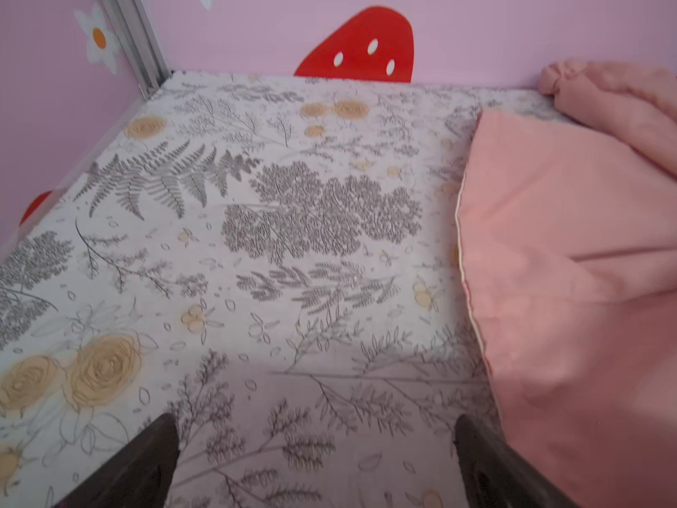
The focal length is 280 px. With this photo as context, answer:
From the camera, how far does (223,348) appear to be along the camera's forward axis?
0.160 metres

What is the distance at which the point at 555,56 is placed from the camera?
36.4 centimetres

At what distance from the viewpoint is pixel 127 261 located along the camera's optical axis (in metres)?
0.192

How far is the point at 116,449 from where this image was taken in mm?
128

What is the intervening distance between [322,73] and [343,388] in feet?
1.264

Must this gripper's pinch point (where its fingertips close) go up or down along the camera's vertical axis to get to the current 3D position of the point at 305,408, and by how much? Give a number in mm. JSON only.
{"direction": "down", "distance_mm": 20}

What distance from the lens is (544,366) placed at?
0.496ft

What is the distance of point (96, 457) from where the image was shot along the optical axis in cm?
12.6

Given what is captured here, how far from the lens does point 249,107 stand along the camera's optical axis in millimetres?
317

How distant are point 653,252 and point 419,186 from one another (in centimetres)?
15.6

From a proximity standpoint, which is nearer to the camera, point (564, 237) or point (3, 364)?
point (3, 364)

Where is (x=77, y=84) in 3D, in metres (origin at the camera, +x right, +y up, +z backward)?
(-0.287, 0.174, -0.300)

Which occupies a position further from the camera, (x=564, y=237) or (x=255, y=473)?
(x=564, y=237)

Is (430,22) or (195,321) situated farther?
(430,22)

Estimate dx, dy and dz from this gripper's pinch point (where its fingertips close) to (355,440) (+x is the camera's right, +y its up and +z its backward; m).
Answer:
(0.015, -0.030, -0.045)

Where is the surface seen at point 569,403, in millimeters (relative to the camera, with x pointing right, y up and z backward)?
(107, -65, -137)

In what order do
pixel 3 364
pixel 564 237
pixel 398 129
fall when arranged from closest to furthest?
1. pixel 3 364
2. pixel 564 237
3. pixel 398 129

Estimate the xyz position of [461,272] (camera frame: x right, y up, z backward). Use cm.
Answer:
(7.2, -1.1, -17.3)

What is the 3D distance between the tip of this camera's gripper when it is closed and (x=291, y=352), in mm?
71

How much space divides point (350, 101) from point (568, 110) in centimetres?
22.3

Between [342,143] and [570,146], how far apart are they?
0.643 feet

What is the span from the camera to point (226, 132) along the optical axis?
287 millimetres

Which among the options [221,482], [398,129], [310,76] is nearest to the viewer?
[221,482]

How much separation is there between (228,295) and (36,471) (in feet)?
0.385

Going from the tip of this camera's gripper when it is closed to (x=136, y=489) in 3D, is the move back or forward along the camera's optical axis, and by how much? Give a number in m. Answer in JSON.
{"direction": "back", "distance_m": 0.031}

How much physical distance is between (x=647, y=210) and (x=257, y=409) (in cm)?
30.3

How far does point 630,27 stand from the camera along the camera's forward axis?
34.3 centimetres
